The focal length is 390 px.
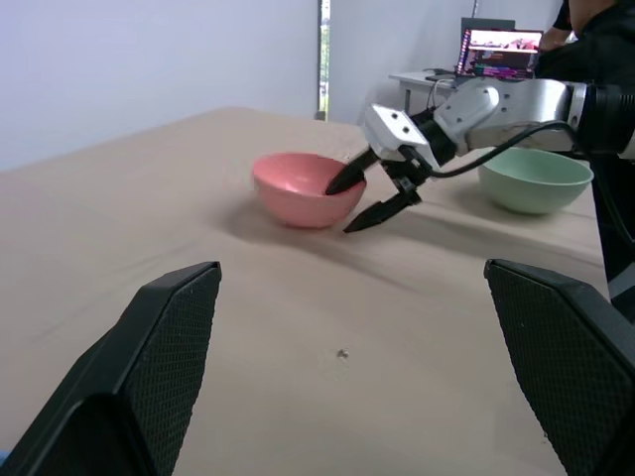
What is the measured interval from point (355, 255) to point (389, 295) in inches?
2.56

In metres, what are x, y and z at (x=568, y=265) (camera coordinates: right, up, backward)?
(0.239, -0.025, -0.370)

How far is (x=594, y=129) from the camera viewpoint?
0.328 meters

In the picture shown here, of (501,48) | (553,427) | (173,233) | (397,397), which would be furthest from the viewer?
(501,48)

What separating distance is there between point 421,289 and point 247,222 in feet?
0.671

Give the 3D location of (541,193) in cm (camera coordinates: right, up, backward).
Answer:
(24.7, 5.1, -42.9)

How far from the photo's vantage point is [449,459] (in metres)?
0.209

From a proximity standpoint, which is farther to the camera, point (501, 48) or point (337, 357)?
point (501, 48)

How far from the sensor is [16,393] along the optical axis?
247mm

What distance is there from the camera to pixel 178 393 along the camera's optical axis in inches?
2.83

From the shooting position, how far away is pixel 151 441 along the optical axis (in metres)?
0.062

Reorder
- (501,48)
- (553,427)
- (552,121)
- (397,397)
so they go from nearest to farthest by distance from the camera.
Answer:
(553,427) < (397,397) < (552,121) < (501,48)

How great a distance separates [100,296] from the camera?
0.329m

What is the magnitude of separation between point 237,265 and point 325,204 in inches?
4.21

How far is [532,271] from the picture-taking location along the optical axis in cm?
8.5

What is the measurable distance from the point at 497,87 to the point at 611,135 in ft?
0.334

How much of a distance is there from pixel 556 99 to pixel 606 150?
66 mm

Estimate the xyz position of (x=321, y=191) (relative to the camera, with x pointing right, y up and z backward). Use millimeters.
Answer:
(5, 58, -479)

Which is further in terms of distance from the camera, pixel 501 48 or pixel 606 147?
pixel 501 48

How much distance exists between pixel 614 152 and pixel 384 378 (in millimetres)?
285

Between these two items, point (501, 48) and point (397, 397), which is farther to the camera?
point (501, 48)

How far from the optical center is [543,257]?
1.251 feet

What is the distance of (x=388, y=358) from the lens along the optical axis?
0.883 feet
